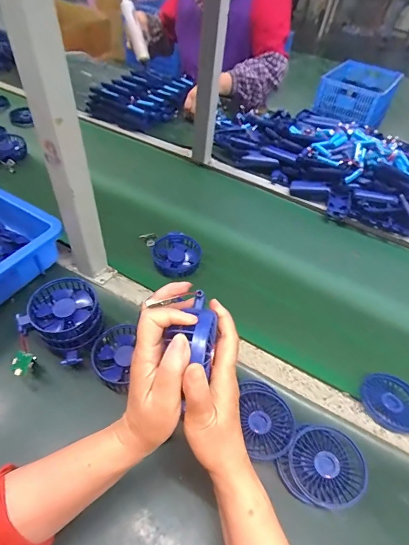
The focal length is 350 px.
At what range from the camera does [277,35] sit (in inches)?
39.38

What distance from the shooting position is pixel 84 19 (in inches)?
67.54

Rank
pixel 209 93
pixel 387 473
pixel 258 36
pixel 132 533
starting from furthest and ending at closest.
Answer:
pixel 258 36
pixel 209 93
pixel 387 473
pixel 132 533

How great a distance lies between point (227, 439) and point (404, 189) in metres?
0.72

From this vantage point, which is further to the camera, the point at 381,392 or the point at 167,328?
the point at 381,392

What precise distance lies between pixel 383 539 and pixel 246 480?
0.729 ft

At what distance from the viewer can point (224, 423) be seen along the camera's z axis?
1.037 ft

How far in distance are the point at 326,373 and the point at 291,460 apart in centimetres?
22.8

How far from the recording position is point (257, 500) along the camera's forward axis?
30.2cm

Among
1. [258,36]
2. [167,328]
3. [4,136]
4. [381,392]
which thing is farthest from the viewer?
[258,36]

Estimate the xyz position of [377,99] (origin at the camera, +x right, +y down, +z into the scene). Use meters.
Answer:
(1.126, -1.132, 2.275)

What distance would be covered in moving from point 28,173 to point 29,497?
725mm

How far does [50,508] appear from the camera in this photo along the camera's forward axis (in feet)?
1.02

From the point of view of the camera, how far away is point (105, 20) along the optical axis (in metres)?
1.84

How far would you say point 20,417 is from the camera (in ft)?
1.65

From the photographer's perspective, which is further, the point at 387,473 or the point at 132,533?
the point at 387,473

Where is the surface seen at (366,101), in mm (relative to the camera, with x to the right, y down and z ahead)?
(1069, -1126, 2295)

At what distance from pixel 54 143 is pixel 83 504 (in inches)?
16.52

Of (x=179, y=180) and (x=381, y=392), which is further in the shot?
(x=179, y=180)

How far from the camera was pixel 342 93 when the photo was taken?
2295 mm

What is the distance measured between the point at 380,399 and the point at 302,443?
140mm

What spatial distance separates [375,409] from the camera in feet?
1.58

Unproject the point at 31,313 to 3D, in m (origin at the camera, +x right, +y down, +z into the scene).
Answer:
(-0.240, 0.057, 0.485)
